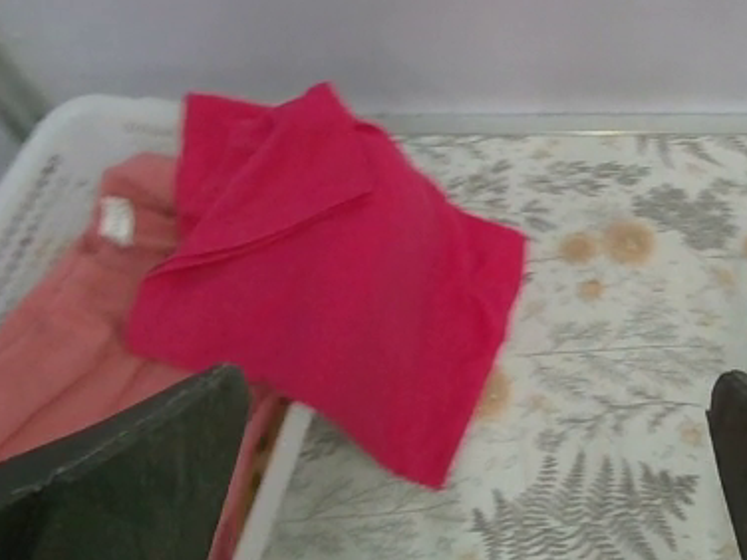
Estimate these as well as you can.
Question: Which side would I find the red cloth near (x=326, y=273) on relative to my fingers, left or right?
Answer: Left.

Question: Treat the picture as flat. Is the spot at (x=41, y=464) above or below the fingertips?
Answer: Below.

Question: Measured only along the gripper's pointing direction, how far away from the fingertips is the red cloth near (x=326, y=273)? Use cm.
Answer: 23.1 centimetres.

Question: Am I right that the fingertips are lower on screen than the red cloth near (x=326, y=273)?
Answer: Yes.

